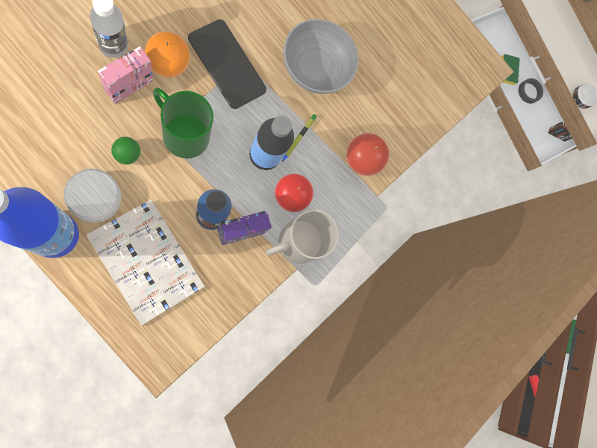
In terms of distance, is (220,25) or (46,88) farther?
(220,25)

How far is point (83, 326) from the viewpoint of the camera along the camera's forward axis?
5.563 ft

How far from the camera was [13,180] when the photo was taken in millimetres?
838

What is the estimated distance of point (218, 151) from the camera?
919 millimetres

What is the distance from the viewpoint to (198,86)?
93.1cm

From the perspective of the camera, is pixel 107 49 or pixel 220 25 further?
pixel 220 25

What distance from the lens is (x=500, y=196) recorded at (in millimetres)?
2120

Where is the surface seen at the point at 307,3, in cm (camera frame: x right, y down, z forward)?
(1.7, -42.8, 100.4)

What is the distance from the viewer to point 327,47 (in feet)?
3.248

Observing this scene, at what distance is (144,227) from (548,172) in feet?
6.170

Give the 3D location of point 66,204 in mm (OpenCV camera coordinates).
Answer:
(-367, -31, 820)

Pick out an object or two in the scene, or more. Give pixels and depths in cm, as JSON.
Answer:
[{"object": "bottle", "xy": [213, 209], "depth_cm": 77.7}, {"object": "box", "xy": [244, 228], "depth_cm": 82.7}, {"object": "book", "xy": [145, 261], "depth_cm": 85.6}]

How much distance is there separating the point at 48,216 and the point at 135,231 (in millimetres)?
205

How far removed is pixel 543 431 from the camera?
1605 millimetres

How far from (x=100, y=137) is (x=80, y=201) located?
125 mm

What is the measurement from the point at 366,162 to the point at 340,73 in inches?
7.71

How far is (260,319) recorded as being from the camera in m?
1.828

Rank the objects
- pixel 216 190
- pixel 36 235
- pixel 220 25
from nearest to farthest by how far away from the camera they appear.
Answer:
pixel 36 235 → pixel 216 190 → pixel 220 25
